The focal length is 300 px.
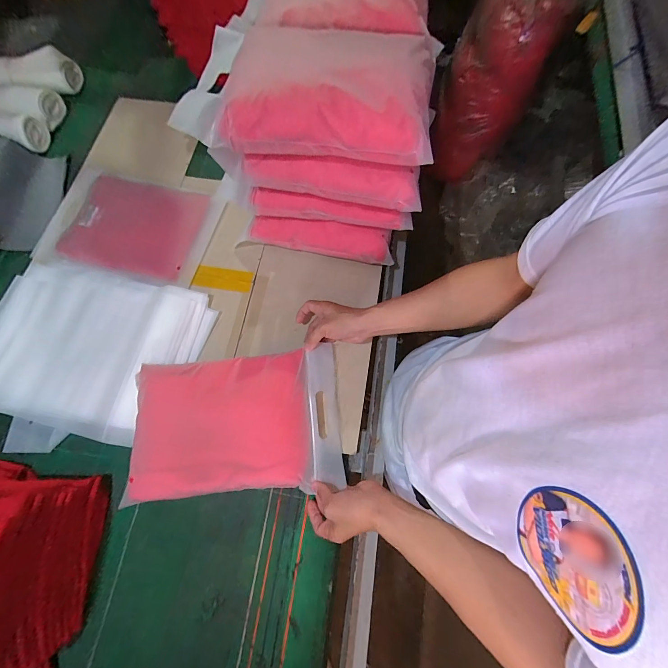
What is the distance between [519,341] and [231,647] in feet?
1.929

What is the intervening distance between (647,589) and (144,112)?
3.680 feet

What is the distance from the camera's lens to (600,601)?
0.165 metres

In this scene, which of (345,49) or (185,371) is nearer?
(345,49)

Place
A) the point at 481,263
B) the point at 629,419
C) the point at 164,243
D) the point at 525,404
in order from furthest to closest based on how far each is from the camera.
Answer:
the point at 164,243 > the point at 481,263 > the point at 525,404 > the point at 629,419

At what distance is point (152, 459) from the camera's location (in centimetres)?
46.4

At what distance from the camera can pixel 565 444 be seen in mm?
212

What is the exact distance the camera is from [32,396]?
54.8cm

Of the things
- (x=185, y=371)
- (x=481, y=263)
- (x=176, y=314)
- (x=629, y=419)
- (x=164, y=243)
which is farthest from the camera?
(x=164, y=243)

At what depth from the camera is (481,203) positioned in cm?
155.2

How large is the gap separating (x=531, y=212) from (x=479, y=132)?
52.4cm

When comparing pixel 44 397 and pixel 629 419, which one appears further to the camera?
pixel 44 397

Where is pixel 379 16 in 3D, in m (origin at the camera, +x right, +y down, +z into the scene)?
(0.068, -0.476, 0.454)

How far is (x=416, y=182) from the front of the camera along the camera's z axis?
1.473 ft

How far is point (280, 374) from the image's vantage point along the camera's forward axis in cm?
50.8

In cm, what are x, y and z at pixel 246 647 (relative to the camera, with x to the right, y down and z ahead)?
(-13.0, 46.8, 45.3)

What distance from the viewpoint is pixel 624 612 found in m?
0.153

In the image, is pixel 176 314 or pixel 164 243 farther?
pixel 164 243

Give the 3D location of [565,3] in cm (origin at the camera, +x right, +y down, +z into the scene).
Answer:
(90.0, -128.8, 118.1)

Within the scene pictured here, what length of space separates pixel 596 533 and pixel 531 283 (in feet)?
0.866

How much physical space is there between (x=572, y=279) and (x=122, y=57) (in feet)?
5.150

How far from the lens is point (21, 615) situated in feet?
1.284

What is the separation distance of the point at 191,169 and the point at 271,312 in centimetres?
40.2
